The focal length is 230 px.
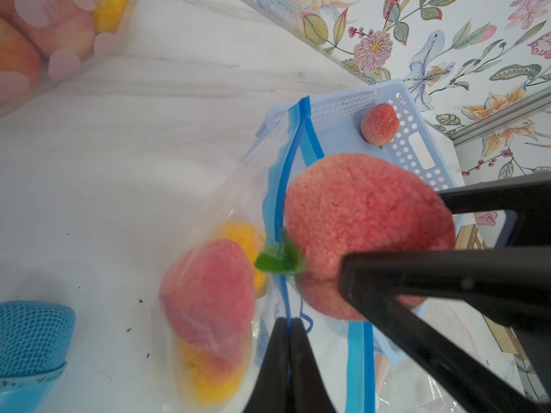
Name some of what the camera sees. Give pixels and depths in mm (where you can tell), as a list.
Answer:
- zipper strip (283,186)
- peach (364,221): 89 mm

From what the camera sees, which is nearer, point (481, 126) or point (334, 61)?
point (334, 61)

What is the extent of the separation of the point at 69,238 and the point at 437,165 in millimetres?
499

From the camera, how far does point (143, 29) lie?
25.8 centimetres

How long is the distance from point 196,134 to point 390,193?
222mm

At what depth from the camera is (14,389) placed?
12.6 cm

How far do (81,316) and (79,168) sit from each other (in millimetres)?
107

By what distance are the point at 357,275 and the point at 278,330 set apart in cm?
3.4

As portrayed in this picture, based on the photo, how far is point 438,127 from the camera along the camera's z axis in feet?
2.339

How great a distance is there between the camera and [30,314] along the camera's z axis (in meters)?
0.140

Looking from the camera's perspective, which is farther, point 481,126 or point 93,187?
point 481,126

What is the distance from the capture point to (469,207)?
9.1 centimetres

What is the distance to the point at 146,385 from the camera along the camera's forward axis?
0.603 ft

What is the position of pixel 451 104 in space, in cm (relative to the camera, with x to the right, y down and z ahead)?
(50.4, -27.4, 62.3)

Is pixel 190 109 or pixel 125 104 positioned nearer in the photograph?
pixel 125 104

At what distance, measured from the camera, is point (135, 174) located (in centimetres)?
21.7

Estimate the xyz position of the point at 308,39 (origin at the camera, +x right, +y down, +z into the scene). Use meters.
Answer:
(0.067, -0.310, 0.448)

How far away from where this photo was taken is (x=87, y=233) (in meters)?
0.189
